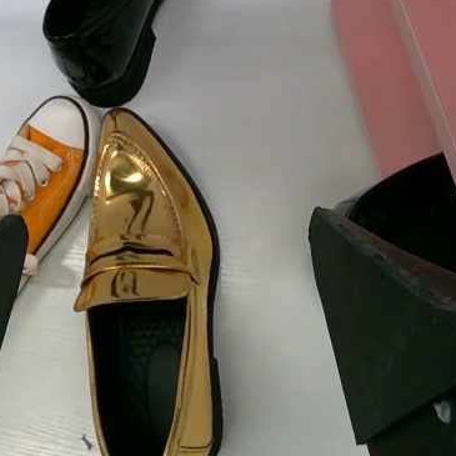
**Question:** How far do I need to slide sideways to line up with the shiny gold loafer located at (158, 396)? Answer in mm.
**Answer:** From here, 13 millimeters left.

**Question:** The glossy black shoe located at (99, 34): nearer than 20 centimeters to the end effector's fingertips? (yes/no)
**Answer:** No

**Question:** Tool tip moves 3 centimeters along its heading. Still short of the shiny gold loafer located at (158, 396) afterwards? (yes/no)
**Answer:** No

